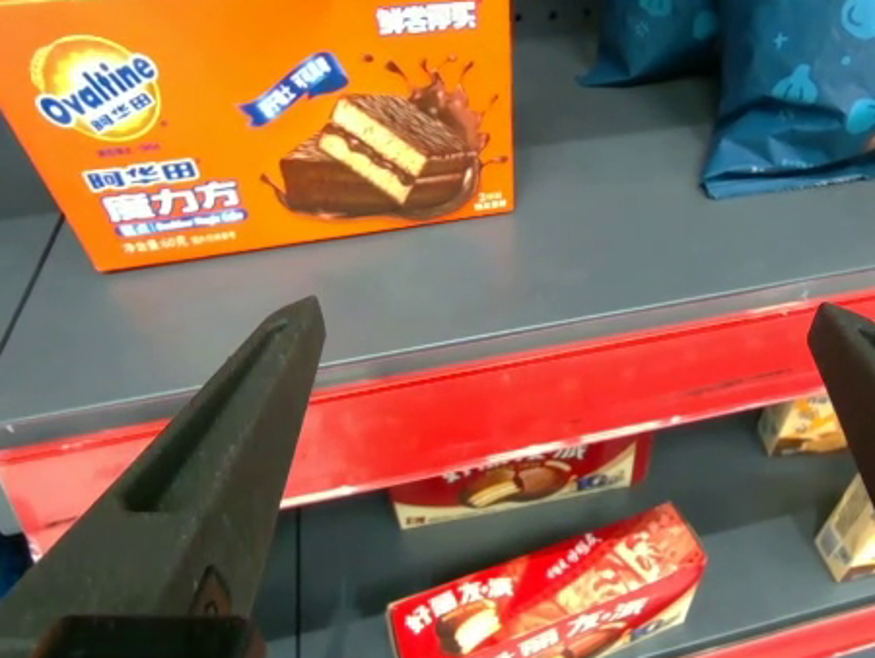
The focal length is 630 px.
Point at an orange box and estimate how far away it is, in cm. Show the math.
Position in the image: (242, 119)
Opposite edges: (14, 130), (510, 130)
Span in pixels = 510 - 14 = 496 px
Physical span ≈ 18.0 cm
Distance from the camera = focal length · physical span / span in pixels = 630 · 18.0 / 496 = 22.9 cm
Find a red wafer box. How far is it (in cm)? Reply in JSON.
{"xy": [539, 614], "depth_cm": 47.9}
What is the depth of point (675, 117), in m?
0.366
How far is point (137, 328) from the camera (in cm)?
24.0
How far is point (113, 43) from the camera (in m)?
0.211
